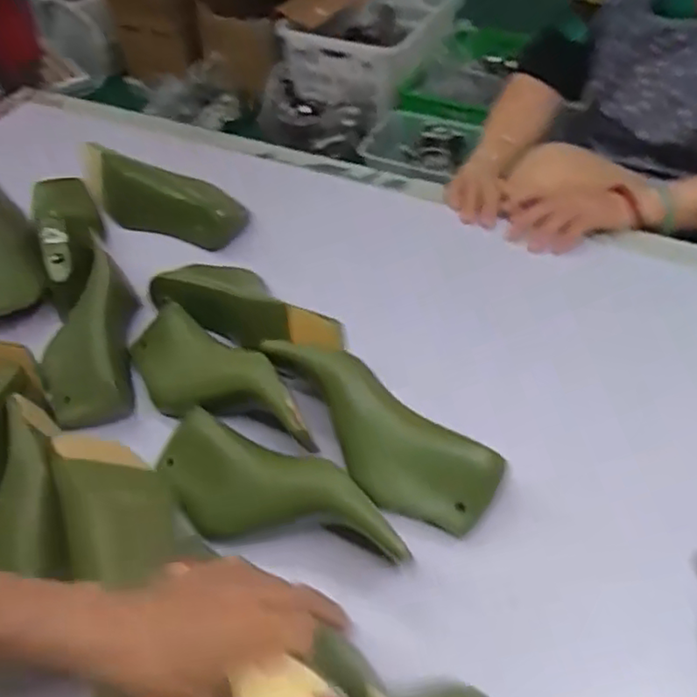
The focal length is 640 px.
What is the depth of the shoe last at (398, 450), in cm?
54.6
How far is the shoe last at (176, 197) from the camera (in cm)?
86.2
